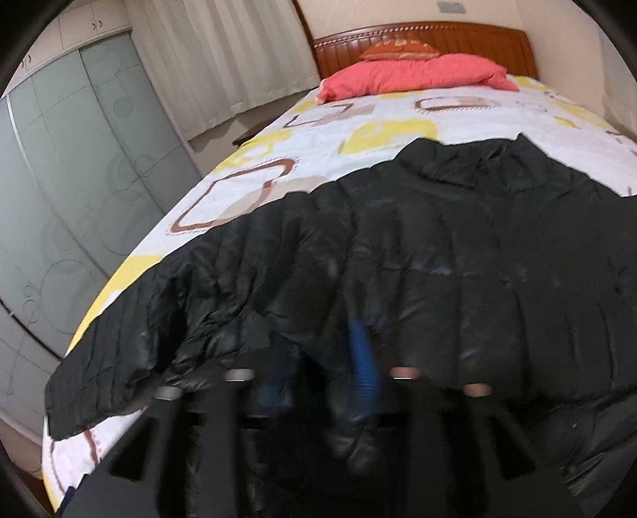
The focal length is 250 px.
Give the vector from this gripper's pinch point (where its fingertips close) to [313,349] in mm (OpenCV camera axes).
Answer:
(-7, 15, 22)

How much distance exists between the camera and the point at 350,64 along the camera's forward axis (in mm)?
1106

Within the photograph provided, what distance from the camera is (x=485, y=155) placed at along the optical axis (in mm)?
241

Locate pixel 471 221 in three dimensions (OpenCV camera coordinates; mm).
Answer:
(133, -42, 189)

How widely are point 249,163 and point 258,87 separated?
1.261m

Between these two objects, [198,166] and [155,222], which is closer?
[155,222]

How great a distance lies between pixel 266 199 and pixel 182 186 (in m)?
2.010

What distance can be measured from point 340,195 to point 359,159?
0.151 meters

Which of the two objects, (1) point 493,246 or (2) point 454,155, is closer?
(1) point 493,246

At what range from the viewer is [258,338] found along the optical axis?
0.174 m

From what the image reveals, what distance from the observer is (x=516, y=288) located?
0.439 feet

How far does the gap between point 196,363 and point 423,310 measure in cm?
18.2

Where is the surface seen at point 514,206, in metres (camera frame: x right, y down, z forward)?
(0.185, -0.059, 0.178)

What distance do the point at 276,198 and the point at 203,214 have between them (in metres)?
0.173

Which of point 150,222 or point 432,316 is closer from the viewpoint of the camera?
point 432,316

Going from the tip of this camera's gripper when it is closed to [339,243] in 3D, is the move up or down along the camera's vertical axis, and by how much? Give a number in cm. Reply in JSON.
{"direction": "up", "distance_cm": 5.8}

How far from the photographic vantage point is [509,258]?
5.92 inches

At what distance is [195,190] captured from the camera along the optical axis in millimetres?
578

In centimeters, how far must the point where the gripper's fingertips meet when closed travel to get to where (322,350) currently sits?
2.5

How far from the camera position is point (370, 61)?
0.842 m

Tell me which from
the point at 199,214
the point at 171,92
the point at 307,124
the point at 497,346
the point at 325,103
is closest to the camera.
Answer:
the point at 497,346

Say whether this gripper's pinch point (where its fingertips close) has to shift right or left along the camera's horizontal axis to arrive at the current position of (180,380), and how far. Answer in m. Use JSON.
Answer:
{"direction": "left", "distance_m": 0.117}

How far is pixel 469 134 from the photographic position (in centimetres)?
34.1

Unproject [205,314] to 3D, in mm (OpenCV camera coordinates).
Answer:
(-107, 43, 206)

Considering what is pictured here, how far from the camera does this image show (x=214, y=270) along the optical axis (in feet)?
0.768

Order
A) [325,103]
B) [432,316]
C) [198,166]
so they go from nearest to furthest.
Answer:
[432,316] → [325,103] → [198,166]

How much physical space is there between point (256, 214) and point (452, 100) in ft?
2.283
